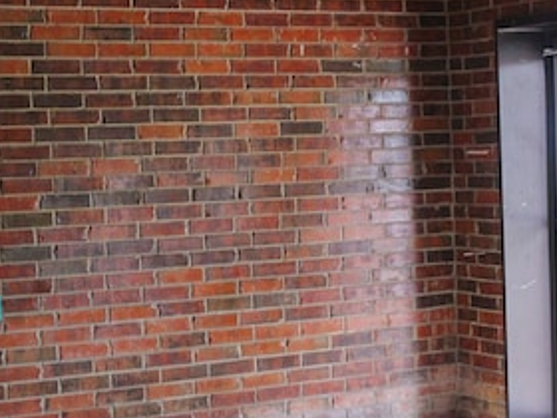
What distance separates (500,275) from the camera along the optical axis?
7554 mm

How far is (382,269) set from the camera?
766cm

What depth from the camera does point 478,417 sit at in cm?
775

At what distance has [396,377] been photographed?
7704 mm

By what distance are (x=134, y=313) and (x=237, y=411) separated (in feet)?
2.40

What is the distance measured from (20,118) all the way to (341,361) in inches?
80.3

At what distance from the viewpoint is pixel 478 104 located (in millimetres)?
7638

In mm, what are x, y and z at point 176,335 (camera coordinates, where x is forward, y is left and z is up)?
(7119, 486, -601)

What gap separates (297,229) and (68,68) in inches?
55.0

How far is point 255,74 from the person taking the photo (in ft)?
23.9

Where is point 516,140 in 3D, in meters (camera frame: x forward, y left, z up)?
(7.53, -1.21, 0.35)

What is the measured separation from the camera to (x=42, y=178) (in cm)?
682

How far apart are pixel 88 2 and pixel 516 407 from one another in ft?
9.61

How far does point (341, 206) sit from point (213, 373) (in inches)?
42.1

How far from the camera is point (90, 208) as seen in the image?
6.92 meters

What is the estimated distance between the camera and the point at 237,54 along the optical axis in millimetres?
7234

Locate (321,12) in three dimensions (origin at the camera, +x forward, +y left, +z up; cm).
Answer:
(747, -22, 98)

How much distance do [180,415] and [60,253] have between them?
3.21 feet
